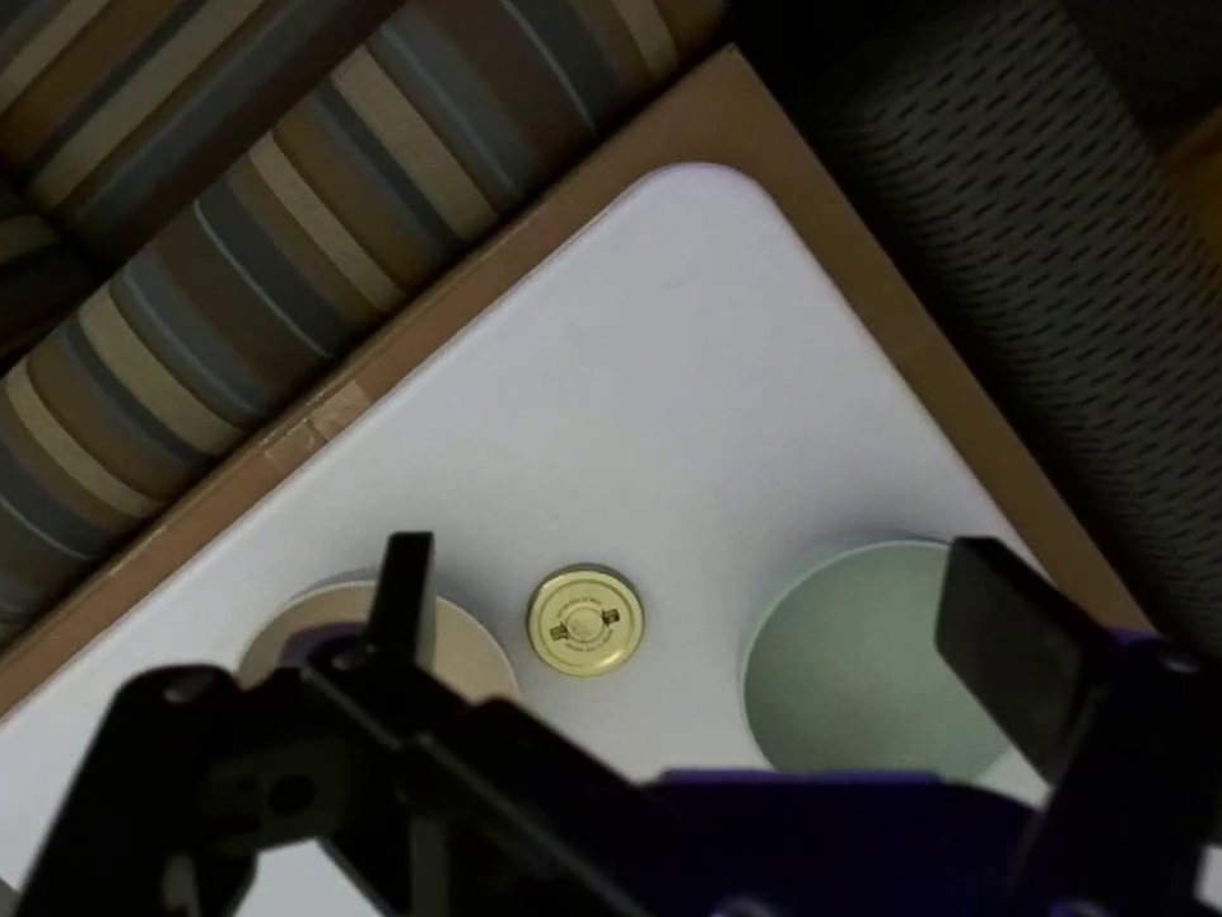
(1) Point to a gold lid, then give the depth in millimeters.
Solution: (586, 622), 538 mm
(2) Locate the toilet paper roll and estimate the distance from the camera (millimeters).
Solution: not found
